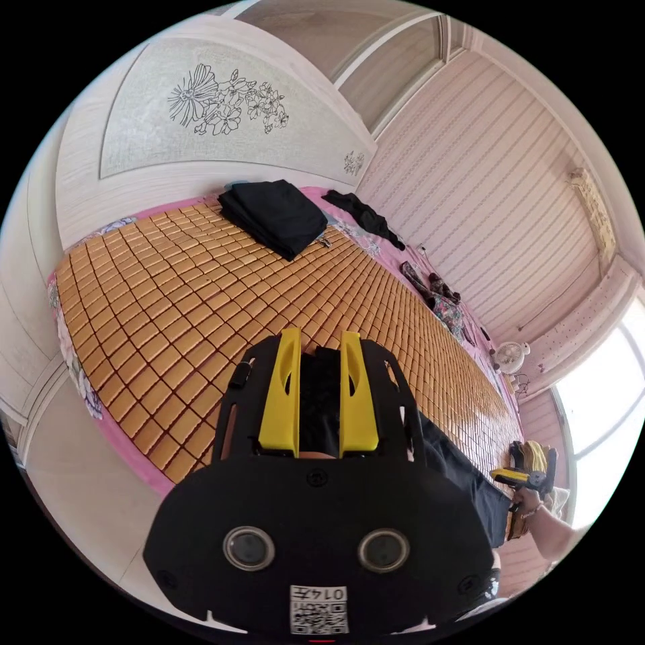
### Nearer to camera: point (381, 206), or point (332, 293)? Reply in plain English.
Point (332, 293) is closer.

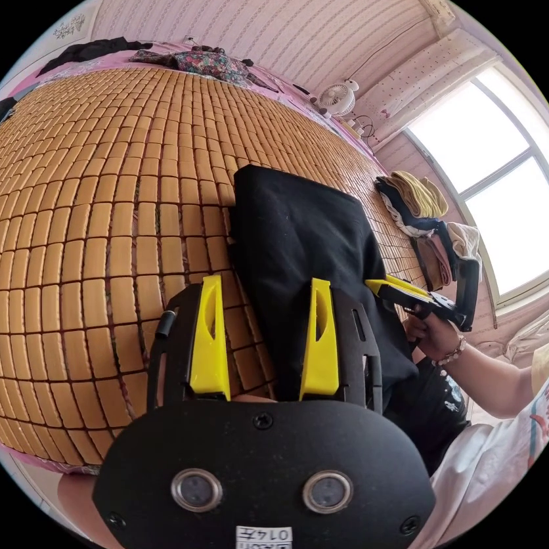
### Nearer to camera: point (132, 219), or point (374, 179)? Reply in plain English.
Point (132, 219) is closer.

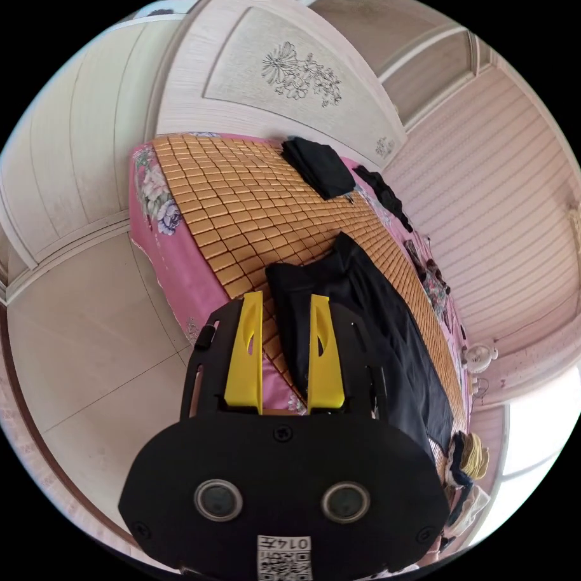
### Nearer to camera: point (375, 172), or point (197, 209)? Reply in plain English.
Point (197, 209) is closer.

